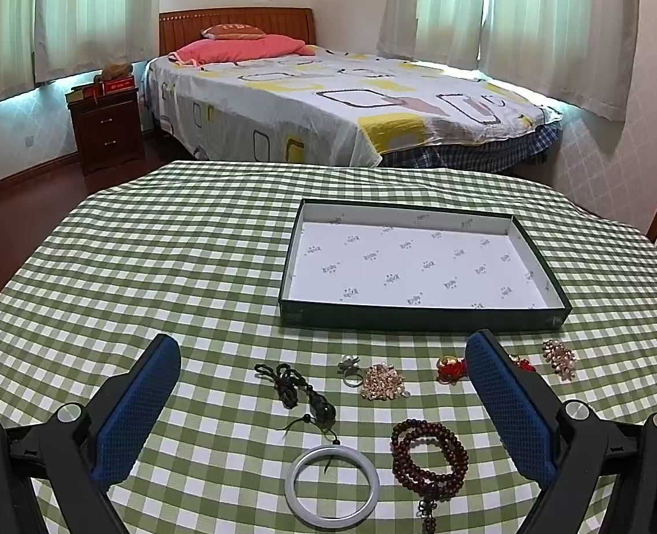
What depth does the camera see the point at (135, 0) at? Use a full sentence.
The scene depth at the point at (135, 0) is 1.575 metres.
Where along the depth axis is the shallow dark green box at pixel (420, 315), counting from the camera? Use a full sentence.
The estimated depth of the shallow dark green box at pixel (420, 315) from the camera is 0.343 metres.
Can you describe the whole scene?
A surface covered with a green and white checkered cloth holds an empty shallow box with a pale lining, a pale bangle, a dark red bead bracelet, a black corded piece and some small ornaments. Two gripper fingers with blue pads reach in from the left and right. Behind the surface are a bed with a patterned cover and red pillow, a dark wooden nightstand and curtained windows.
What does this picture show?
Several pieces of jewelry and an open, shallow box are laid out on a green and white checkered cloth in a bedroom, with two gripper fingers in the foreground.
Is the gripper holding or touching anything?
No, the gripper is open and there is nothing held between its fingers.
